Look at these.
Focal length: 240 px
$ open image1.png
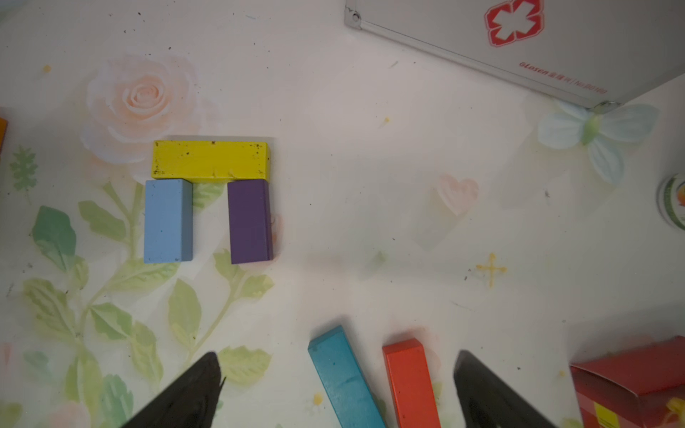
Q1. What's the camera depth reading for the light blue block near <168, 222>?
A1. 18.3 centimeters

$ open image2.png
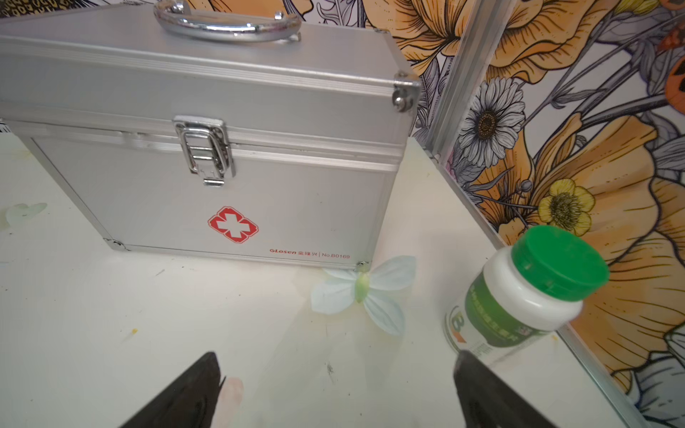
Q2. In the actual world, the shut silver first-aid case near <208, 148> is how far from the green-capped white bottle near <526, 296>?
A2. 20.9 centimeters

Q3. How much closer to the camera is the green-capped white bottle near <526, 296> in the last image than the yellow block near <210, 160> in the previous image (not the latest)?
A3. 5.1 centimeters

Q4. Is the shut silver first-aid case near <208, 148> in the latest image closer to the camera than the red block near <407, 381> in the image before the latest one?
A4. yes

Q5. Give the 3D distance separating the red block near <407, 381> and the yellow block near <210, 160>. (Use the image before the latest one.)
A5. 21.8 centimeters

